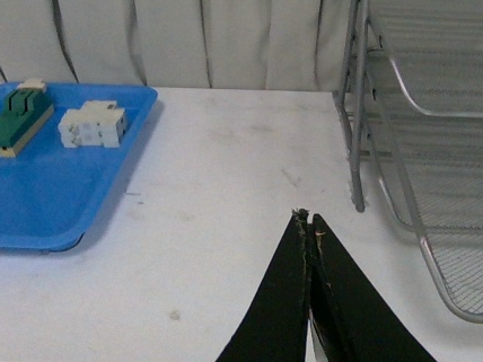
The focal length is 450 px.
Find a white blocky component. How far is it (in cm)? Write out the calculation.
Position in the image: (93, 125)
Edge pixels: (59, 124), (126, 124)
Size in pixels = 126 − 59 = 67 px
True size ≈ 8.5 cm
Depth = focal length × true size / size in pixels = 450 × 8.5 / 67 = 57.1 cm
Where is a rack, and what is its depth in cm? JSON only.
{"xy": [362, 77], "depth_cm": 50.4}
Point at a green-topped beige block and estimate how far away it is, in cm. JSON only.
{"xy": [15, 123], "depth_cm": 59.7}
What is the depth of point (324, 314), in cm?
7.7
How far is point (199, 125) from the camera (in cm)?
65.5
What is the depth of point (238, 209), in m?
0.502
